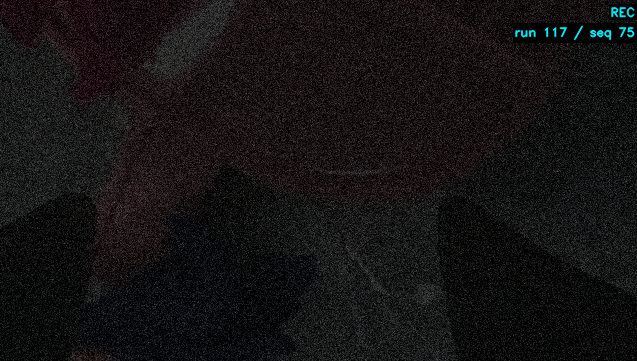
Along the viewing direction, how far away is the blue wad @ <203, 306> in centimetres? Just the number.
16.6

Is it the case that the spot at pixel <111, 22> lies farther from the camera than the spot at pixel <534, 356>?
Yes.

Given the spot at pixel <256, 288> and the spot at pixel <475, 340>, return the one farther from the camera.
spot at pixel <256, 288>

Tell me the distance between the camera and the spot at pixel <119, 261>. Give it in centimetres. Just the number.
17.2

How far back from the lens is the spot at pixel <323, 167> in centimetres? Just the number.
16.1

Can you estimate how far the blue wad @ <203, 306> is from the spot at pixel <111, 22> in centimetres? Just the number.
7.0

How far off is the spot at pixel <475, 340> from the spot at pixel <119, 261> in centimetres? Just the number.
8.8

